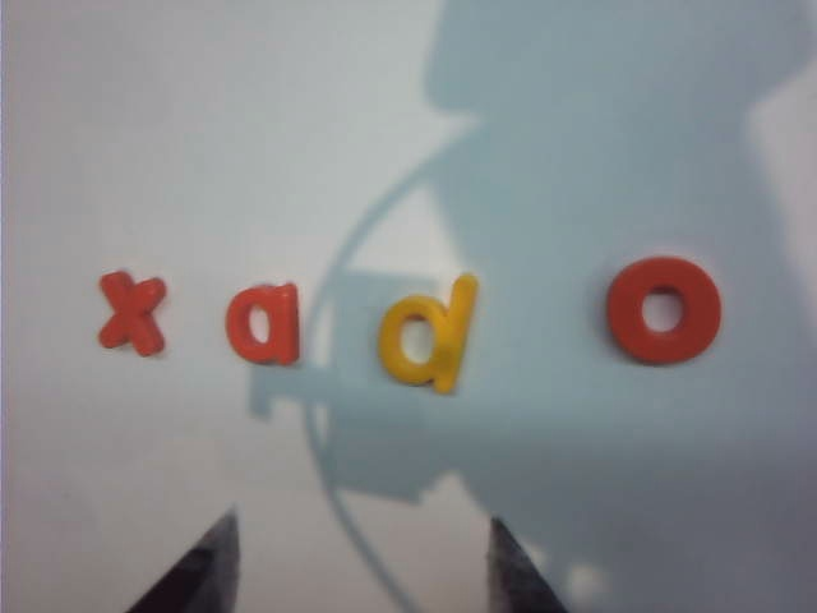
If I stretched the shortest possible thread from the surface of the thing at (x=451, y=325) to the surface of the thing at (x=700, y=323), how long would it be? 0.031 m.
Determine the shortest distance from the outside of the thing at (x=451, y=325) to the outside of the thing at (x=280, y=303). 0.025 m.
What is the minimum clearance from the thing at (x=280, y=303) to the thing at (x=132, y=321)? 0.023 m.
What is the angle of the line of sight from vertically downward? 20°.
